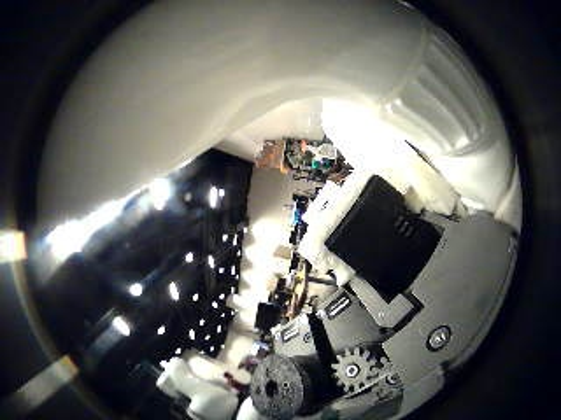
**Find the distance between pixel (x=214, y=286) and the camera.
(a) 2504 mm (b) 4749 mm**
(b)

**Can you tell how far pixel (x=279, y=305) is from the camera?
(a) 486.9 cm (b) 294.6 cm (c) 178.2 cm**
(c)

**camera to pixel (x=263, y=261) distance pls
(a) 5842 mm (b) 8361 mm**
(a)

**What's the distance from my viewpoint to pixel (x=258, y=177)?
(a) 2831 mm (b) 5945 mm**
(b)

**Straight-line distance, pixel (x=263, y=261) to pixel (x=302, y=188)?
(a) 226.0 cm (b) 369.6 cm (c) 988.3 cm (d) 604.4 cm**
(b)

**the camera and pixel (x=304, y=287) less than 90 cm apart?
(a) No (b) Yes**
(a)

